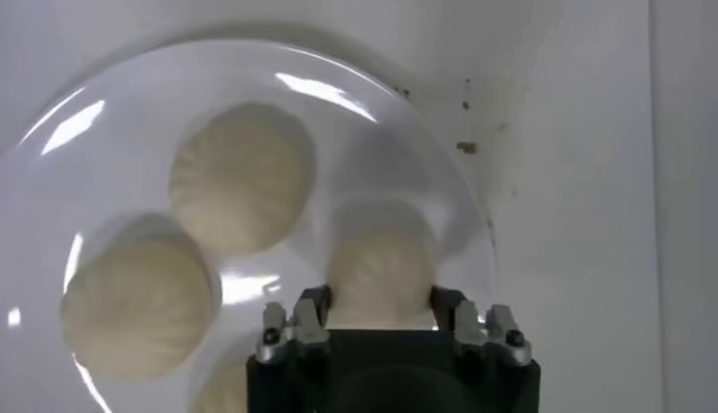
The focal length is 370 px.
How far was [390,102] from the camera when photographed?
0.730 ft

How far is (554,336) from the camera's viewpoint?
0.27 metres

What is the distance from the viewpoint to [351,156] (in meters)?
0.24

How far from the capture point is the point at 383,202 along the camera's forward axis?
244 millimetres

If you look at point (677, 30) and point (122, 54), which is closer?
point (122, 54)

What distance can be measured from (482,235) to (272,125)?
0.502ft

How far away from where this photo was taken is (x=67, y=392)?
9.05 inches

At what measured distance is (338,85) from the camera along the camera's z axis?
221 mm

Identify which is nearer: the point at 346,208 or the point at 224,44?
the point at 224,44

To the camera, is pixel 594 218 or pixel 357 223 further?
pixel 594 218

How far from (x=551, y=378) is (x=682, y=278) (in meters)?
0.12

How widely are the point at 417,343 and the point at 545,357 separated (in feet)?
0.56

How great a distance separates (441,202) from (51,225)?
242 mm

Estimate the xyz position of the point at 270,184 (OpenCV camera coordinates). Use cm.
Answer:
(-5.5, -1.4, 22.0)

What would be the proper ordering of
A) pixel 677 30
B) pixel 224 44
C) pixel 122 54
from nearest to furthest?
pixel 224 44 → pixel 122 54 → pixel 677 30

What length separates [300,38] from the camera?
0.24 meters

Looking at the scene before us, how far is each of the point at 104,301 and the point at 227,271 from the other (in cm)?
6.8

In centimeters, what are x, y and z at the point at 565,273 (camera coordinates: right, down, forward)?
(15.1, 4.8, 27.3)

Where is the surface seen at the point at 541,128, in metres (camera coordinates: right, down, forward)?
(0.130, -0.058, 0.266)

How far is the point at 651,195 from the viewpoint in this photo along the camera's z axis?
0.914ft

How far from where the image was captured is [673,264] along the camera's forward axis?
0.28 metres

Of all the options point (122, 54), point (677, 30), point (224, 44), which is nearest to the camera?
point (224, 44)

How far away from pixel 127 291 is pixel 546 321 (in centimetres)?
28.1
